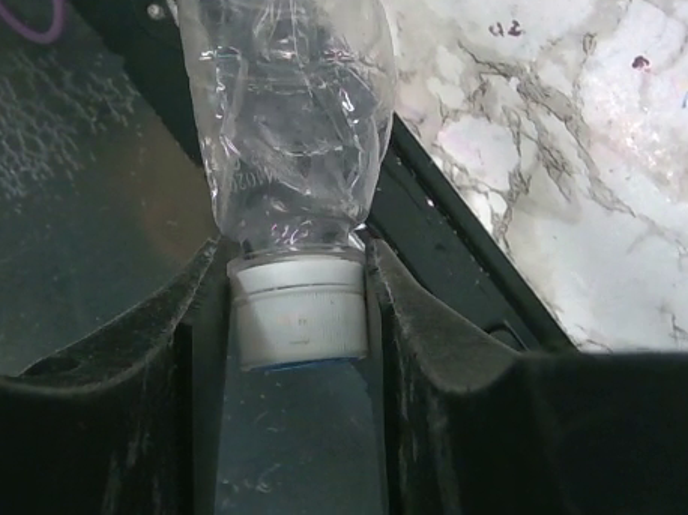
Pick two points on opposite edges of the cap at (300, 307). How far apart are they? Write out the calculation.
Real span ≈ 2.2 cm
Edge pixels: (294, 257), (307, 361)
Apparent span = sqrt((307 - 294)^2 + (361 - 257)^2) = 105 px
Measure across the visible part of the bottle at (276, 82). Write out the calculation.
Real span ≈ 5.1 cm
Edge pixels: (193, 97), (393, 62)
Apparent span = sqrt((393 - 193)^2 + (97 - 62)^2) = 203 px
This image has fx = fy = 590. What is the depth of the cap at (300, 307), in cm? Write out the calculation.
Depth = focal length * real span / apparent span = 590 * 2.2 / 105 = 12.4 cm
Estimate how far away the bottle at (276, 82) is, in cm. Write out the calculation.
Depth = focal length * real span / apparent span = 590 * 5.1 / 203 = 14.8 cm
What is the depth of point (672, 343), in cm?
38.8
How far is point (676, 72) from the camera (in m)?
0.36
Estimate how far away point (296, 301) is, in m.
0.13
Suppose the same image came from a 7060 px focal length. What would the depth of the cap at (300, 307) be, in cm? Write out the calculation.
Depth = focal length * real span / apparent span = 7060 * 2.2 / 105 = 147.9 cm
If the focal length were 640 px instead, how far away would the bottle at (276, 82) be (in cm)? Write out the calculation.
Depth = focal length * real span / apparent span = 640 * 5.1 / 203 = 16.1 cm
